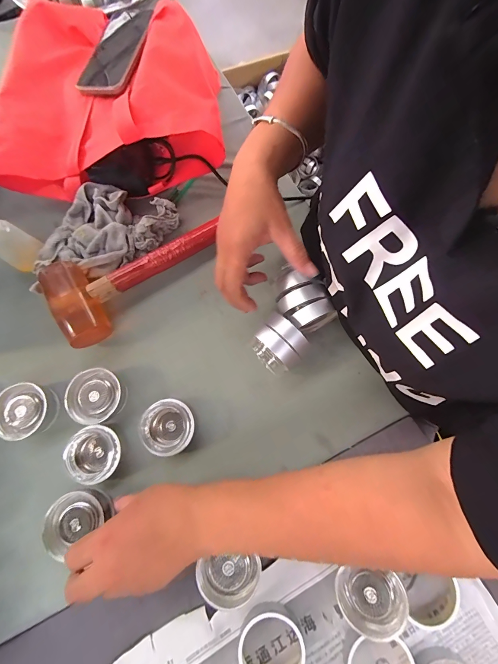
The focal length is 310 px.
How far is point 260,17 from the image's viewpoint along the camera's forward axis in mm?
1251

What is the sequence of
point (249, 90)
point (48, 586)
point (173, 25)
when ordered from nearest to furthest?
point (48, 586)
point (173, 25)
point (249, 90)

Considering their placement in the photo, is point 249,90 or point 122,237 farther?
point 249,90

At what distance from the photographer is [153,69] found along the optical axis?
0.396 m

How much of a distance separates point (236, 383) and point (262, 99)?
3.005 feet

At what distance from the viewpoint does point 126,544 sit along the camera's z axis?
27.9 cm

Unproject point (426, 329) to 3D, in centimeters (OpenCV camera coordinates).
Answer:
(14.3, -0.3, 24.3)

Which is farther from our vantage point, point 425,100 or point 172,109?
point 172,109

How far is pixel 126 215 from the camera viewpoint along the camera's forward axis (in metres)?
0.454

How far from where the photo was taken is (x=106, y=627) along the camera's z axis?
0.345m

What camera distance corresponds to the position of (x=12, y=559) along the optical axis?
0.364 meters

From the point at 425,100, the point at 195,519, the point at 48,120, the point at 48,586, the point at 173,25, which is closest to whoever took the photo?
the point at 425,100

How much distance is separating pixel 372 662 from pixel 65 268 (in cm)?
55.3

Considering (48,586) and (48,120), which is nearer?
(48,586)

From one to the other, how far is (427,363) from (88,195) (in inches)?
19.17

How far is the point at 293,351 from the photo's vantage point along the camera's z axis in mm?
363

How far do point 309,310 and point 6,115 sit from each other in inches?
20.01

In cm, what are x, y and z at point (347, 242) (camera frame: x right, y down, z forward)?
(8.9, -8.1, 26.8)

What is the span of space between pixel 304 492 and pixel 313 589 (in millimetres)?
145

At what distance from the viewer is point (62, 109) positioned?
0.452 meters

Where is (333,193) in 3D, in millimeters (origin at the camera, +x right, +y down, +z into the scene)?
(78, -127, 270)

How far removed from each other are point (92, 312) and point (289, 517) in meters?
0.324

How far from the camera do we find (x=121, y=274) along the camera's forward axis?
41.4cm
